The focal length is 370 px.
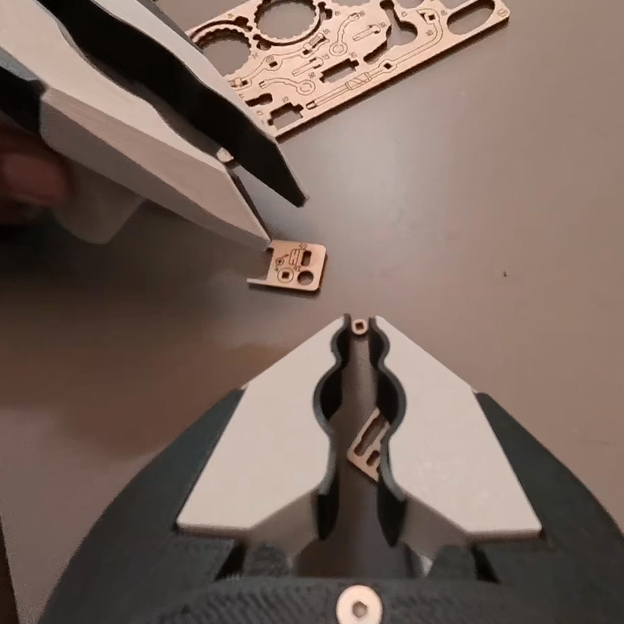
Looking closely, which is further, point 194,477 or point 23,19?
point 23,19

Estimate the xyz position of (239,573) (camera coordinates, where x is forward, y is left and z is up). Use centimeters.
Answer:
(5.9, 1.1, -4.3)

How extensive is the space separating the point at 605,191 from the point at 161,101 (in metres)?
0.184

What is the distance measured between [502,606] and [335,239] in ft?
0.488

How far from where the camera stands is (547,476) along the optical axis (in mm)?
64

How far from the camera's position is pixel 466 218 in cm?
16.3

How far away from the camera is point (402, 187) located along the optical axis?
0.176 metres

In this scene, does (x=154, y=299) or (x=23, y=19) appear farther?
(x=154, y=299)

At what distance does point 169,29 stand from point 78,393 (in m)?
0.147

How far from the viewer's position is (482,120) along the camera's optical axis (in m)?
0.180

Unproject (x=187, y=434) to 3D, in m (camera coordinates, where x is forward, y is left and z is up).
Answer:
(0.084, 0.026, -0.027)

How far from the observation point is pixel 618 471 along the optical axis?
0.114m

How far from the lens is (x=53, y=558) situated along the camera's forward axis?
14.8cm

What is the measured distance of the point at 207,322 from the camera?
172 millimetres

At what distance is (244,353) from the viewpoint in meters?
0.162
